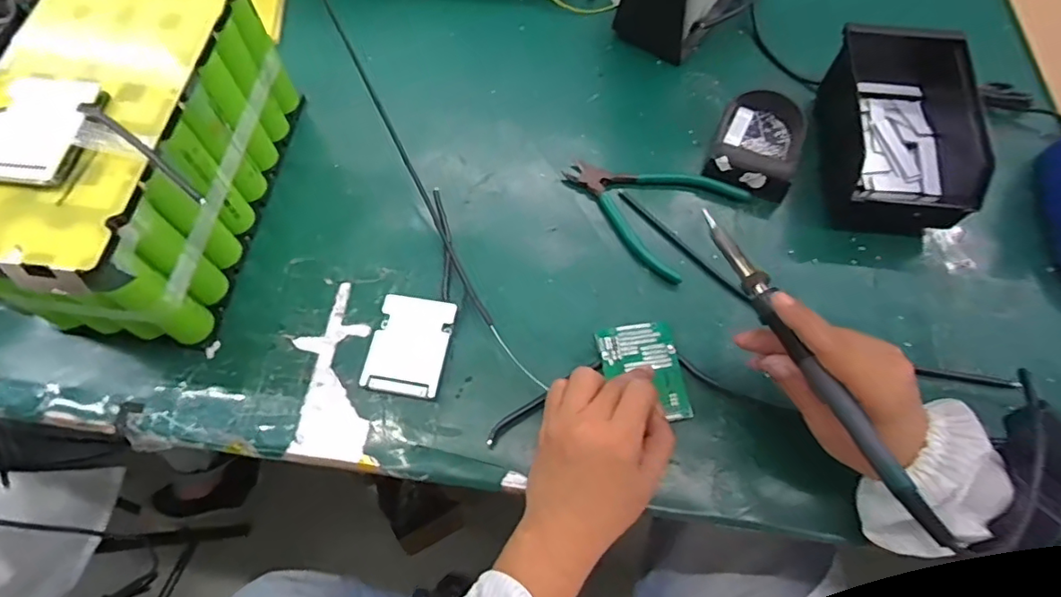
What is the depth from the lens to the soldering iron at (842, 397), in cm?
36.0
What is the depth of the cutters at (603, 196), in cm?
52.8
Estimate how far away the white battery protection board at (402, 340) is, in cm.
47.0
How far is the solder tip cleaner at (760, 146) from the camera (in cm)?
53.2
